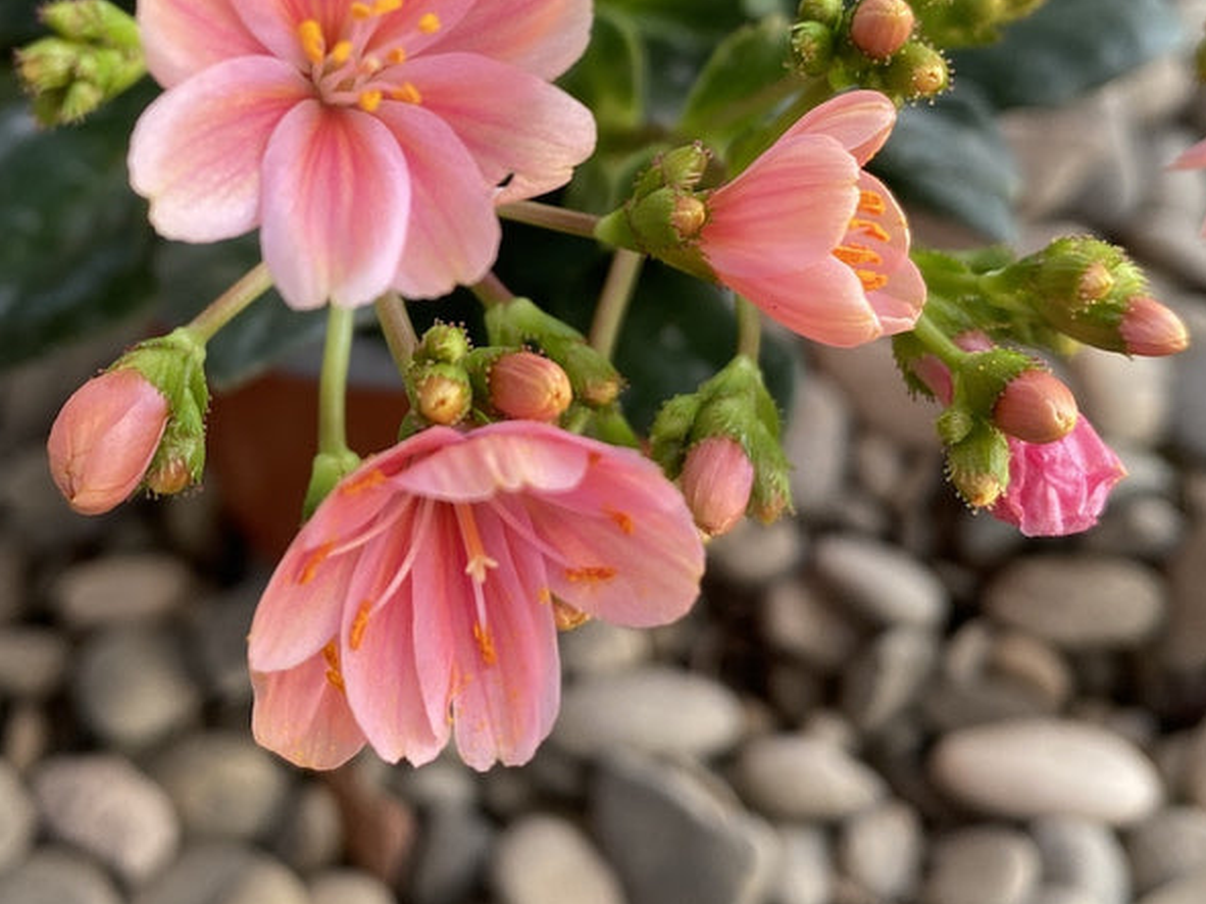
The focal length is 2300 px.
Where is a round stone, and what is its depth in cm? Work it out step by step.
Pixel: (1047, 770)
Edge pixels: (929, 758), (1162, 784)
Apparent size = √((1162 − 929)² + (784 − 758)²) = 234 px
Physical size ≈ 2.5 cm
Distance = focal length × physical size / apparent size = 2300 × 2.5 / 234 = 24.6 cm
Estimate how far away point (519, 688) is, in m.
0.158
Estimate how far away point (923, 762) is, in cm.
25.7
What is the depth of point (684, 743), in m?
0.250
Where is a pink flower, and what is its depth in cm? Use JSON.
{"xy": [358, 60], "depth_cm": 16.3}
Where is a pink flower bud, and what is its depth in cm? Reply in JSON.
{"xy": [107, 439], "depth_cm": 15.1}
